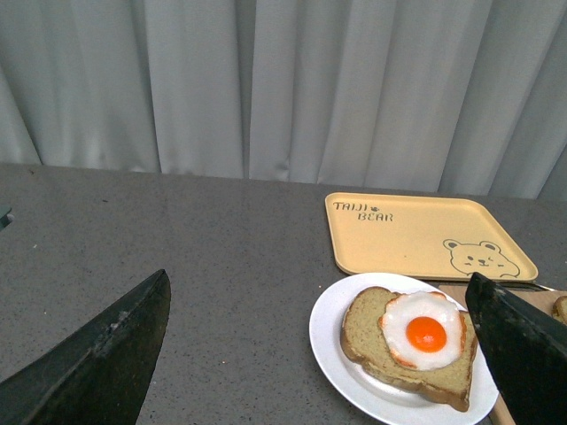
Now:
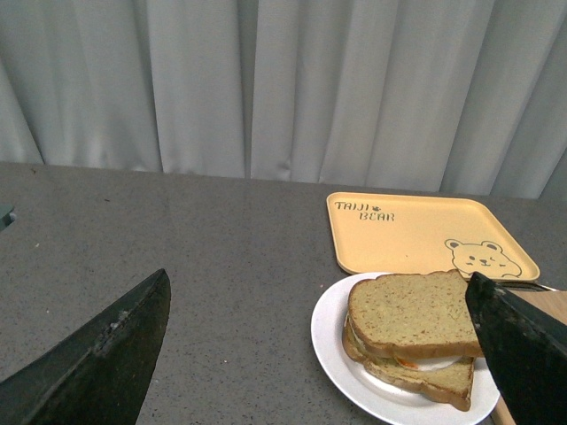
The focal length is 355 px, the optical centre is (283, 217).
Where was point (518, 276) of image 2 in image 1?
[516, 276]
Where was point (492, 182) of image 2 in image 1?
[490, 182]
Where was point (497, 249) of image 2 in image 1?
[495, 249]
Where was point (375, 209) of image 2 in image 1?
[373, 209]
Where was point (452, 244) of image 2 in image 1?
[450, 245]
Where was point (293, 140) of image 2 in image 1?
[292, 140]
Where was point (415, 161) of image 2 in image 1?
[414, 161]
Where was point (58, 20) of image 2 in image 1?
[56, 21]
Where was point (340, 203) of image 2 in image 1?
[339, 203]
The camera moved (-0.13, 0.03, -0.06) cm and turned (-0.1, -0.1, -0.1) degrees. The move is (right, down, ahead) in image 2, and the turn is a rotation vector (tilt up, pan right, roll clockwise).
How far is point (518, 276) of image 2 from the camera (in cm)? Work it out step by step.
Same point in image 1: (516, 276)
Lens distortion: small
Corrected for the turn = (516, 276) rotated by (0.1, 0.1, 0.1) degrees = (517, 276)
Disparity in x = 517 - 518 = -1 px, too small to triangulate
Depth by eye ≈ 53.2 cm
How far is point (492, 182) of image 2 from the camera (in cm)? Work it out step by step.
Same point in image 1: (490, 182)
Lens distortion: small
Corrected for the turn = (490, 182) rotated by (0.1, 0.1, 0.1) degrees = (491, 182)
Disparity in x = 491 - 492 = -1 px, too small to triangulate
Depth by eye ≈ 74.2 cm
